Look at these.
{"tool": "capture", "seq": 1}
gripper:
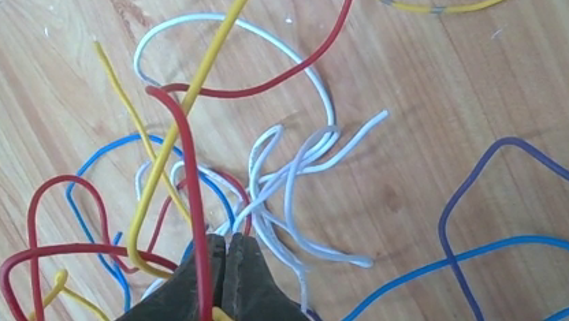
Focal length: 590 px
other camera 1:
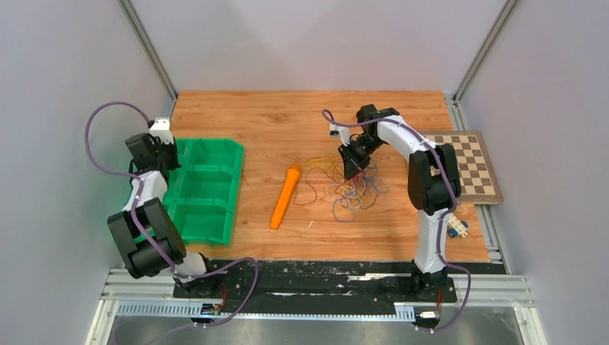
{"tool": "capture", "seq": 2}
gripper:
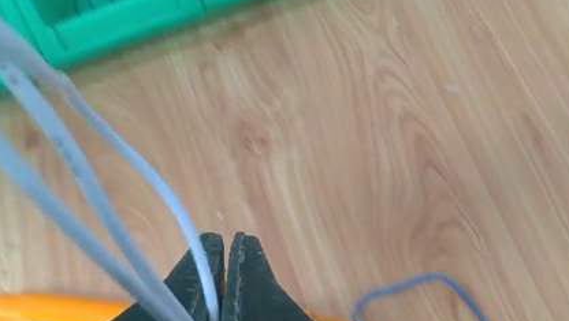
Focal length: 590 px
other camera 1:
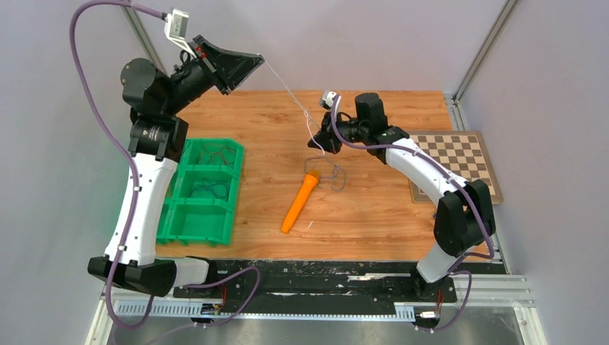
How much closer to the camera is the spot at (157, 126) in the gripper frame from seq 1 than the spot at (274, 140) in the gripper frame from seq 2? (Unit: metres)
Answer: 0.183
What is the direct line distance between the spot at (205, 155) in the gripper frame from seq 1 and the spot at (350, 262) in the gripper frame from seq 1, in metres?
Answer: 0.065
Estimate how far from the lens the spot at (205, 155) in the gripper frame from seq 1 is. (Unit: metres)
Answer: 0.215
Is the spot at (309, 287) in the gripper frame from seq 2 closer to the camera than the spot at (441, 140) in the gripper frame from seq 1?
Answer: Nope.
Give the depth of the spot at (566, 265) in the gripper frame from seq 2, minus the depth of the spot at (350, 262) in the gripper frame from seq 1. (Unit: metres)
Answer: 0.143
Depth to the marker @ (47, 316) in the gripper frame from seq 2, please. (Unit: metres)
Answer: 0.347
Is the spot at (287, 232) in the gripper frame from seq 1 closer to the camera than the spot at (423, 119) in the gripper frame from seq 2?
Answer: Yep.
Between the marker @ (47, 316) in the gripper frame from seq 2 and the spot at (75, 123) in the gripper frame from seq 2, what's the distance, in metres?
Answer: 0.148
